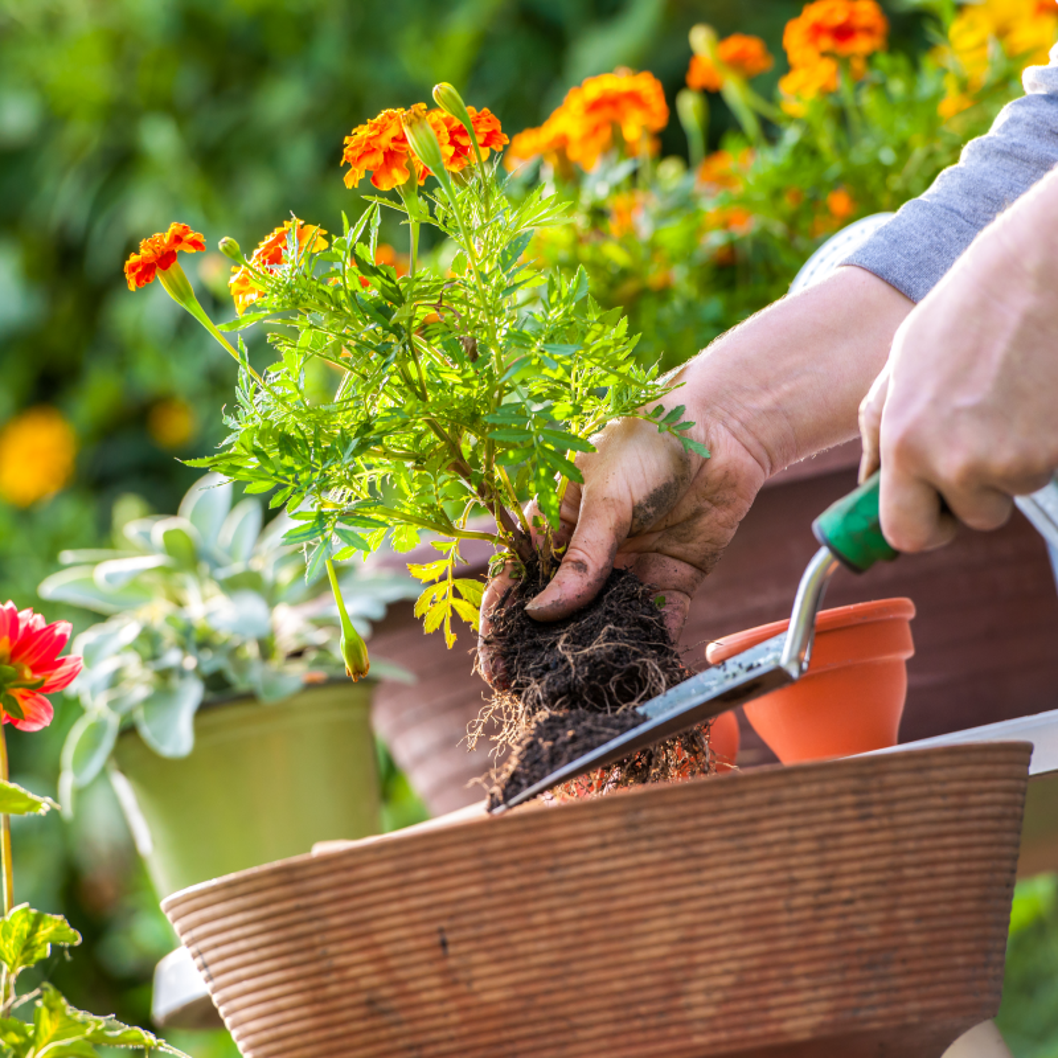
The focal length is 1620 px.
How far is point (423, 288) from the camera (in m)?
0.71
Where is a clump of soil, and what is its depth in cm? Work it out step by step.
Location: (583, 689)
Endpoints: (557, 792), (620, 570)
Size in pixels = √((620 − 557)² + (792 − 570)²) = 231 px
Actual size ≈ 11.0 cm
Distance from the camera = focal length × actual size / size in pixels = 1620 × 11.0 / 231 = 77.1 cm
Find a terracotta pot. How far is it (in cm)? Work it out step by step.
Location: (835, 681)
Endpoints: (761, 734), (914, 615)
Size in pixels = √((914 − 761)² + (734 − 615)²) = 194 px
Actual size ≈ 9.5 cm
Distance from the camera = focal length × actual size / size in pixels = 1620 × 9.5 / 194 = 79.3 cm
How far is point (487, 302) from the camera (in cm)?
72.7
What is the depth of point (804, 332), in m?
0.86
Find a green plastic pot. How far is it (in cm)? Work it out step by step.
Location: (253, 784)
Endpoints: (131, 827), (372, 742)
Size in pixels = √((372 − 131)² + (827 − 742)²) = 256 px
Actual size ≈ 18.1 cm
Distance from the camera = focal length × actual size / size in pixels = 1620 × 18.1 / 256 = 114.5 cm
